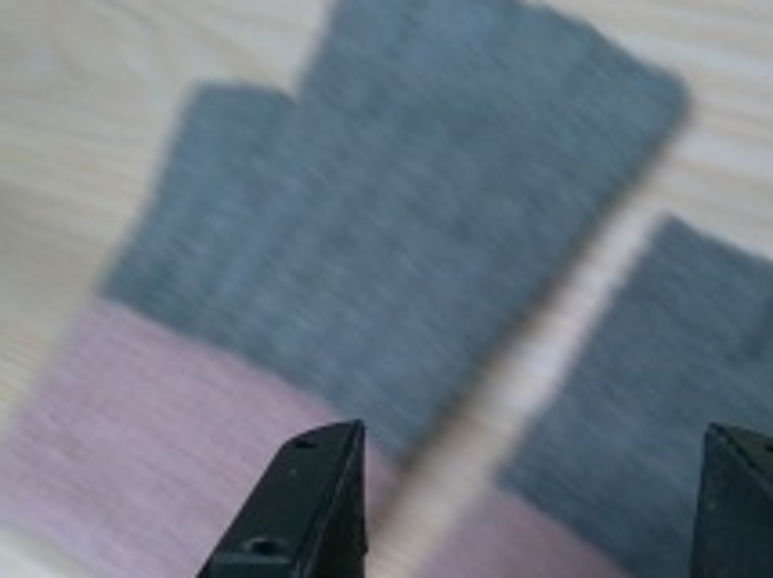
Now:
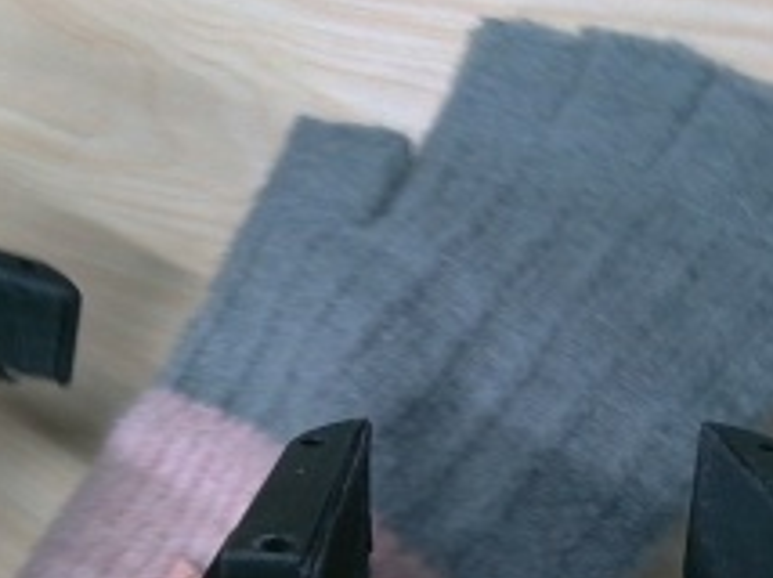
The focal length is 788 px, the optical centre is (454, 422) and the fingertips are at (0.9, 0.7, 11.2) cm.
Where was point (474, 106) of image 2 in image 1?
[336, 42]
